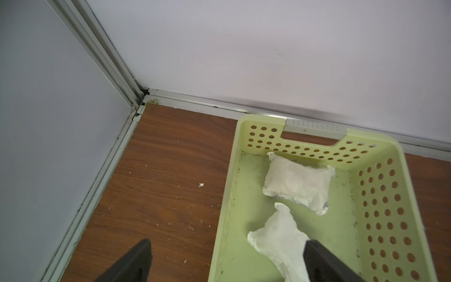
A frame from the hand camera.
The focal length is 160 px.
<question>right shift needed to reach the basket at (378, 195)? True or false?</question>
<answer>true</answer>
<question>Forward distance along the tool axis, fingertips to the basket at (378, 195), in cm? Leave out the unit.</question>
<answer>10.7</answer>
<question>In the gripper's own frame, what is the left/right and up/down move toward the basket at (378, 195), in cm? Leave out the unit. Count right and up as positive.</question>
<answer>[21.1, -6.0]</answer>
